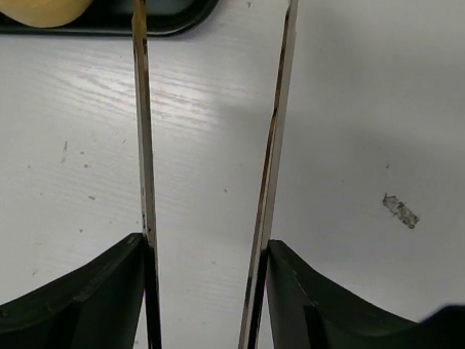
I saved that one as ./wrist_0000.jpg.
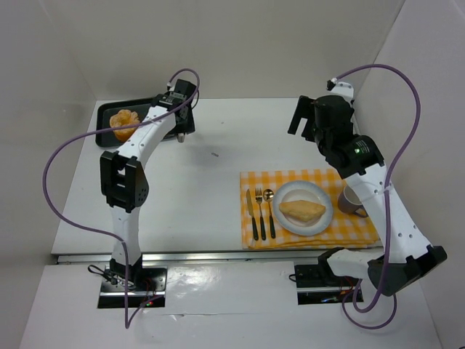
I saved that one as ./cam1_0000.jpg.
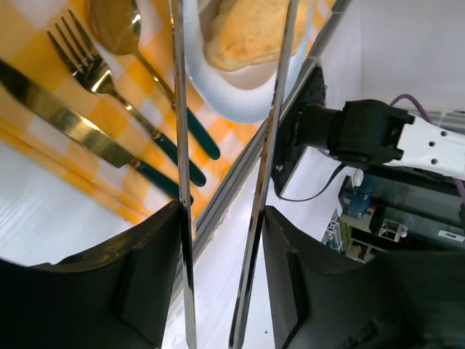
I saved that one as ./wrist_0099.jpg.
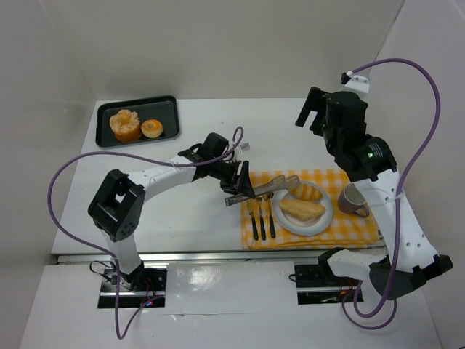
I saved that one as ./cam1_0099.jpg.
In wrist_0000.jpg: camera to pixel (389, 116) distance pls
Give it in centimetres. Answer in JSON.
{"result_cm": 26.6}
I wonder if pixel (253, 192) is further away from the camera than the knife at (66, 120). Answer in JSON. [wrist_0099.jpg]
{"result": true}
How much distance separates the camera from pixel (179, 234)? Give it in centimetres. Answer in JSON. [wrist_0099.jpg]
{"result_cm": 14.4}
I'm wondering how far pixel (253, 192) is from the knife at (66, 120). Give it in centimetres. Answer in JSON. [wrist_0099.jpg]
{"result_cm": 26.6}
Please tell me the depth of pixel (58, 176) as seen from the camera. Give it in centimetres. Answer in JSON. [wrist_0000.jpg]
{"result_cm": 28.9}
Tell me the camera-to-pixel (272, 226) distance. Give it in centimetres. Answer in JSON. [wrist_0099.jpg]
{"result_cm": 11.3}
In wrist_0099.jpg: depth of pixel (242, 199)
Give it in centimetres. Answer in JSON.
{"result_cm": 38.4}
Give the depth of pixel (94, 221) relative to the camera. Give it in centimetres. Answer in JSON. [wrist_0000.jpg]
{"result_cm": 29.4}
